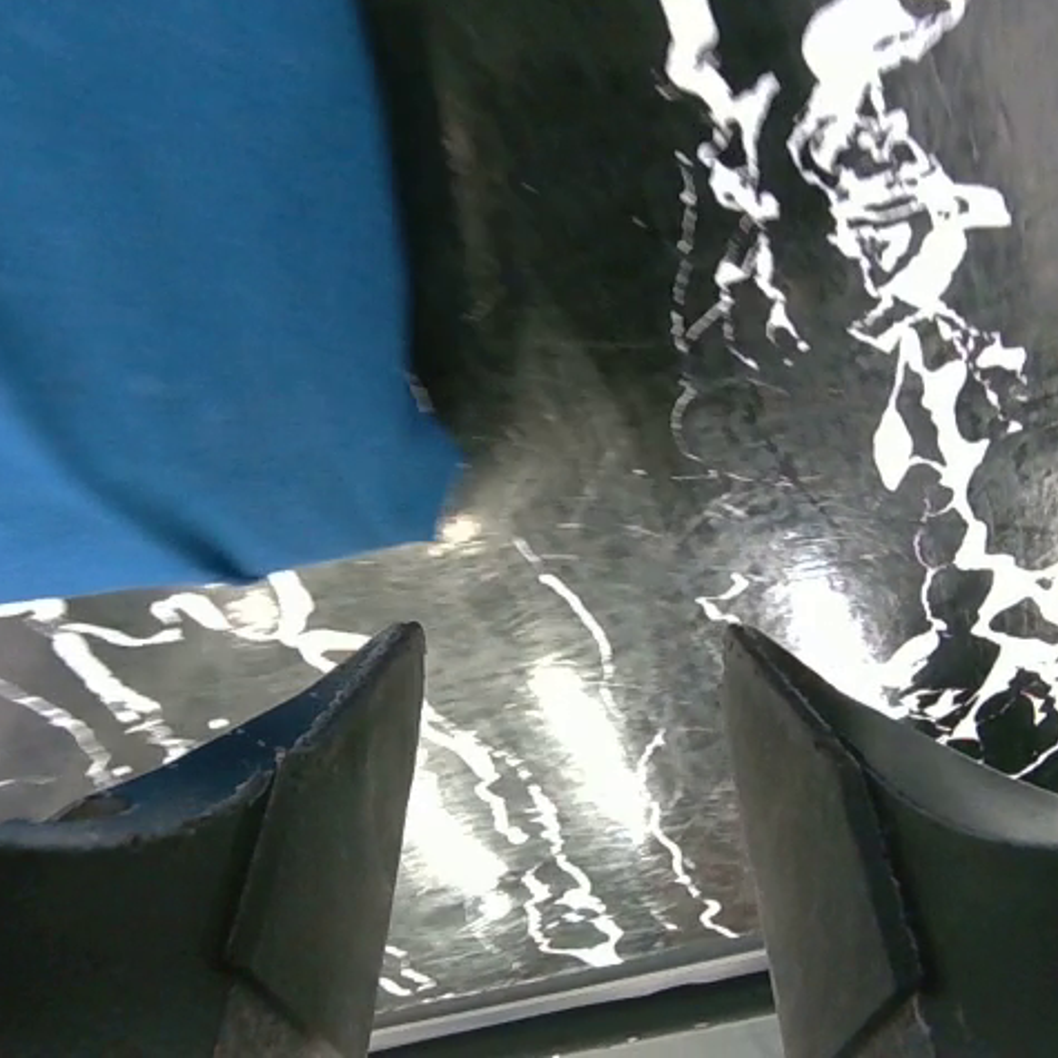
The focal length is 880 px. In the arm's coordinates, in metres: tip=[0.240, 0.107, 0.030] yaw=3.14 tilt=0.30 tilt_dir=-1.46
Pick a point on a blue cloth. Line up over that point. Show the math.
Blue cloth: pixel (132, 290)
Where the gripper would land: (574, 564)
Error right in the picture ≈ -0.060 m
Error up in the picture ≈ 0.061 m
Picture right, in the arm's axes = (cos(yaw), sin(yaw)) = (cos(3.14), sin(3.14)) = (-1.000, 0.002)
Picture up, in the arm's axes = (-sin(yaw), cos(yaw)) = (-0.002, -1.000)
Move = error right × picture right + error up × picture up = -0.060 × (-1.000, 0.002) + 0.061 × (-0.002, -1.000) = (0.060, -0.061) m
Target = tip + move = (0.240, 0.107) + (0.060, -0.061) = (0.300, 0.046) m
Length of the move = √(0.060² + (-0.061)²) = 0.086 m
Lined up to begin with (within 0.02 m)? 0.086 ≥ 0.02, so no
